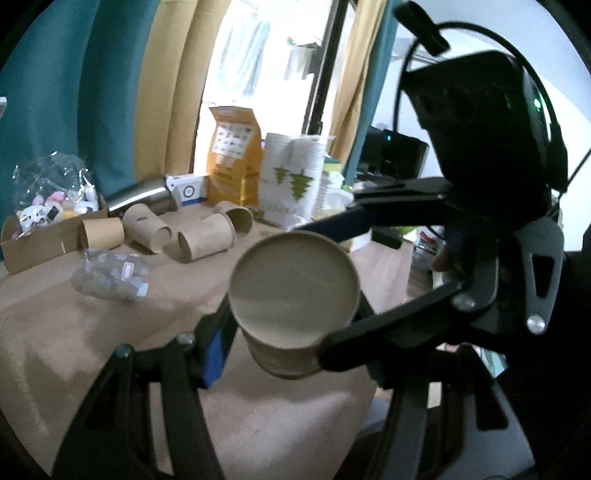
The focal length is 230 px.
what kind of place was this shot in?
indoors, at a table by a window
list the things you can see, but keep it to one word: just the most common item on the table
cups
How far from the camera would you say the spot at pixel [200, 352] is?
7.0cm.
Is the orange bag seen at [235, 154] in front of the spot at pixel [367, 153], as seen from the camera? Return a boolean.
True
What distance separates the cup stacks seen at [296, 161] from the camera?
45.7cm.
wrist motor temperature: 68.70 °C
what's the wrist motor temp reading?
68.70 °C
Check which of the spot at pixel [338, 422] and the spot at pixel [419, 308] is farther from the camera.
The spot at pixel [338, 422].
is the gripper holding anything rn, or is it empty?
holding a paper cup
